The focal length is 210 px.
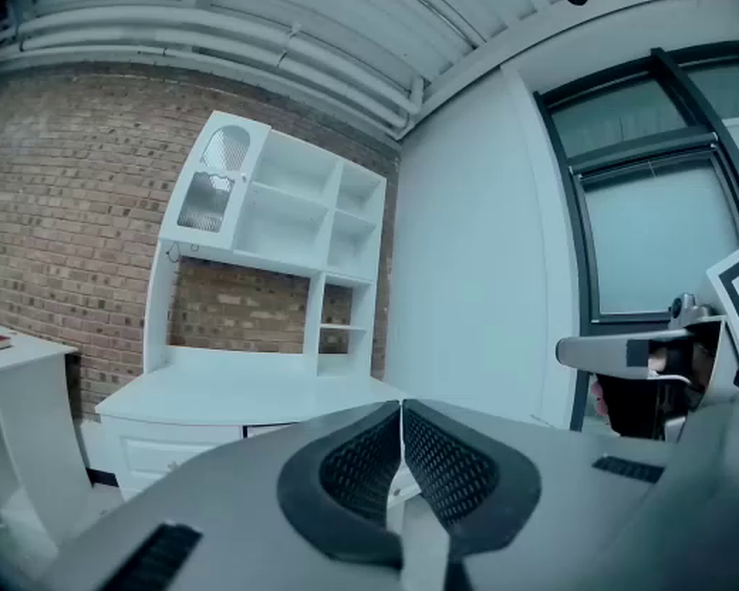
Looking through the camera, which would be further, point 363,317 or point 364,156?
point 364,156

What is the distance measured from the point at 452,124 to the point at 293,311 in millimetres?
1604

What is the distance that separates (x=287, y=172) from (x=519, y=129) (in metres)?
1.266

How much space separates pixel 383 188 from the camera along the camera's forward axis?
120.6 cm

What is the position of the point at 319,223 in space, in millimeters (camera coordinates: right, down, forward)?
(-273, -383, 1118)

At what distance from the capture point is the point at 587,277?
662mm

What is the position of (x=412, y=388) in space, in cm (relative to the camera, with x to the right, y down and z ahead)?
(25.3, 56.3, 120.6)

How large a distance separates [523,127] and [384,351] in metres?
1.604

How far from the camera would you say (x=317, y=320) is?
0.964m

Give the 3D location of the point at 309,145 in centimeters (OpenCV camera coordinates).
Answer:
(-31.8, -75.4, 95.6)

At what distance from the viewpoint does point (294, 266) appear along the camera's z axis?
949mm

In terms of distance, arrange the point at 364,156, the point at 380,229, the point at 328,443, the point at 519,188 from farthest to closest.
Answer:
the point at 364,156
the point at 380,229
the point at 519,188
the point at 328,443

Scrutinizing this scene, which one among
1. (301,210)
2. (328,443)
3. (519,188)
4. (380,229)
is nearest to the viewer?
(328,443)

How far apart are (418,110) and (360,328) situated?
1.509m

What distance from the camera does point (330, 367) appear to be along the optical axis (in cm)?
114.6

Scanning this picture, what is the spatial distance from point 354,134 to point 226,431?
1896 millimetres

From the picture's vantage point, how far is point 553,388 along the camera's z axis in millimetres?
567

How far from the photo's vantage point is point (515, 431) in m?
0.062

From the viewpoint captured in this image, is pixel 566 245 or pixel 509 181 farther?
pixel 509 181

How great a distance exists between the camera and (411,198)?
58.07 inches

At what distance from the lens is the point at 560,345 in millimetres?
127

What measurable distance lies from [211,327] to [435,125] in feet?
6.433

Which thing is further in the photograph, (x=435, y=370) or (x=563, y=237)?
(x=435, y=370)
